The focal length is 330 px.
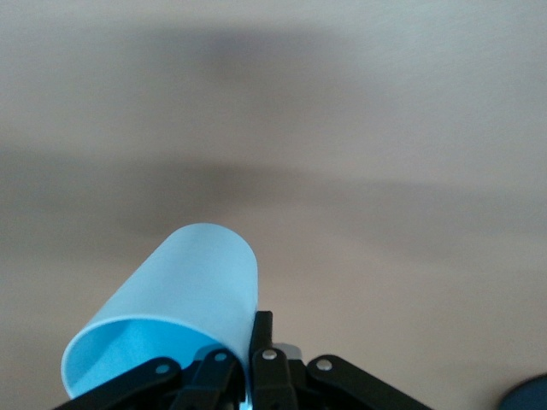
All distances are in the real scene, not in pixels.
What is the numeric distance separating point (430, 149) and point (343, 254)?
4.84 inches

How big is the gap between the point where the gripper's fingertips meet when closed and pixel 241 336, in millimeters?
37

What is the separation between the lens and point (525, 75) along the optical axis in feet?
0.750

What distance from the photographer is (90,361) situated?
5.39 inches

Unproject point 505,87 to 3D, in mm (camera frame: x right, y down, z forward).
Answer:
(164, -85, 234)

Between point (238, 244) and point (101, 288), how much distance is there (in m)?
0.292

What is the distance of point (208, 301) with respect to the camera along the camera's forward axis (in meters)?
0.121

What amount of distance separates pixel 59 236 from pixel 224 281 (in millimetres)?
303

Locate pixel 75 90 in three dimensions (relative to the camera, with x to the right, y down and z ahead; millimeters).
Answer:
(-167, -97, 274)

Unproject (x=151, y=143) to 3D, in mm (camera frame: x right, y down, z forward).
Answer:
(-108, -55, 288)

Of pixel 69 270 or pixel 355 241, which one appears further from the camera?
pixel 69 270

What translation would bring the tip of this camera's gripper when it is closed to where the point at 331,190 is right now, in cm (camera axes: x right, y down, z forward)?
(5.9, -7.4, 12.5)

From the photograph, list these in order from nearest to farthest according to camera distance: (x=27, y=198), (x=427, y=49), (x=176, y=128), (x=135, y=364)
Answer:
1. (x=135, y=364)
2. (x=427, y=49)
3. (x=176, y=128)
4. (x=27, y=198)

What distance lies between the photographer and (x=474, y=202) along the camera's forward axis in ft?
0.911

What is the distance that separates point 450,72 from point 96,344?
0.270 m

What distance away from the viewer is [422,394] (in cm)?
40.5

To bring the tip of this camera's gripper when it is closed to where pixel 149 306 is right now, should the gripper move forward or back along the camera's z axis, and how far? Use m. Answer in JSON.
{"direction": "back", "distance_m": 0.053}

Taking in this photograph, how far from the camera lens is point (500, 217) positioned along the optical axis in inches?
11.07

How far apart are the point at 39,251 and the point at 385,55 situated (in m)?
0.402

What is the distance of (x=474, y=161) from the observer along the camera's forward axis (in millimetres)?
261

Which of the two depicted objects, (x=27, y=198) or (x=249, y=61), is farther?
(x=27, y=198)

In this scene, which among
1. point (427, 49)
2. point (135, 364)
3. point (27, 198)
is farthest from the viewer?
point (27, 198)

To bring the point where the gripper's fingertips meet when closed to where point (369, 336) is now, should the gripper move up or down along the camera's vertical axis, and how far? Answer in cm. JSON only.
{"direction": "down", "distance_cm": 8.5}

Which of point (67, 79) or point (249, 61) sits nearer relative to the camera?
point (249, 61)

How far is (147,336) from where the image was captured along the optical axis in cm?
16.7

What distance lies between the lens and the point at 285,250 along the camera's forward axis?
1.068 feet

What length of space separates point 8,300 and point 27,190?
7.21 inches
